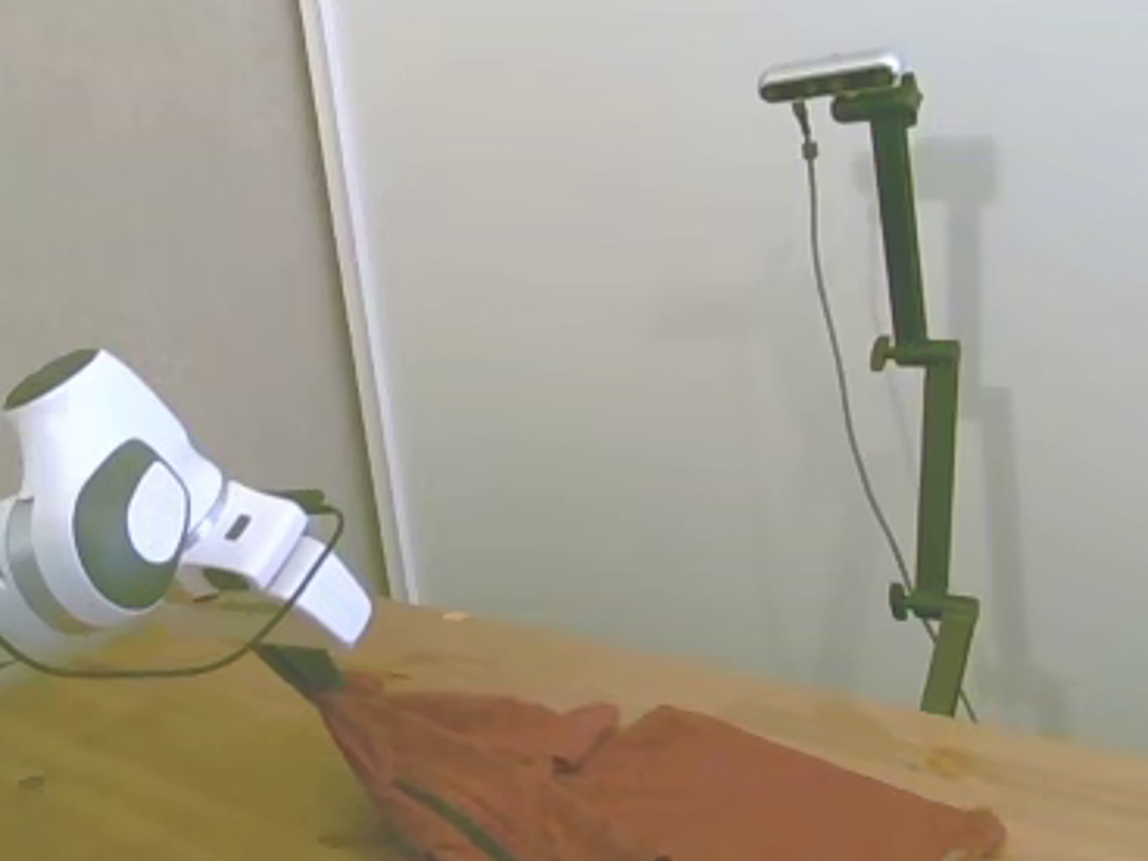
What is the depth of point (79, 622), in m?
0.716
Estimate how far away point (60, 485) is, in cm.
70.7
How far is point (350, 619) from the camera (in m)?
0.821
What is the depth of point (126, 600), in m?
0.705
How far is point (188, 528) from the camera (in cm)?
74.6
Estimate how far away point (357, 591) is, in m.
0.828
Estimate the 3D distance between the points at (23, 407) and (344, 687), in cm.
33.7
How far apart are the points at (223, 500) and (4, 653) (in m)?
0.164
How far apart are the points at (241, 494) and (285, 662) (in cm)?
15.6
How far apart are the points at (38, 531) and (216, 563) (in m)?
0.132
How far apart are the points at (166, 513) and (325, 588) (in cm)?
12.7
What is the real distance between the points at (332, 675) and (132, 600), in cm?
25.4
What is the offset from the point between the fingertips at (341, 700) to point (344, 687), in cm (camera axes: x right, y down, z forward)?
0.3, -1.2, -1.0
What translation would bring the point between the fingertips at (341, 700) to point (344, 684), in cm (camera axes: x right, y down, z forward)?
0.3, -1.4, -1.1
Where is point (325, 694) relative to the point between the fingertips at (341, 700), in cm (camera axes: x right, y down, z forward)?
-1.0, -1.0, -2.6
